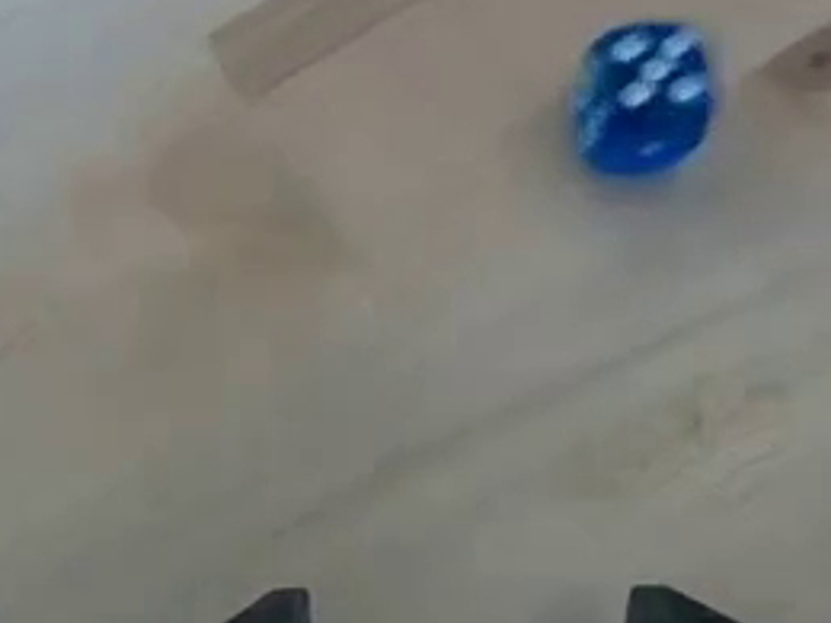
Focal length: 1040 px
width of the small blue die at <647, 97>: 1.7cm
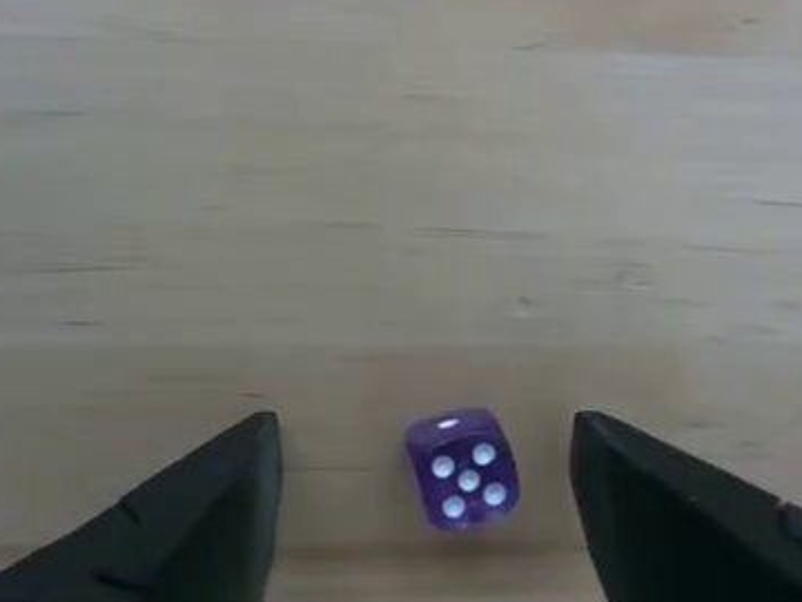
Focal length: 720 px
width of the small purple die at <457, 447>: 1.4cm
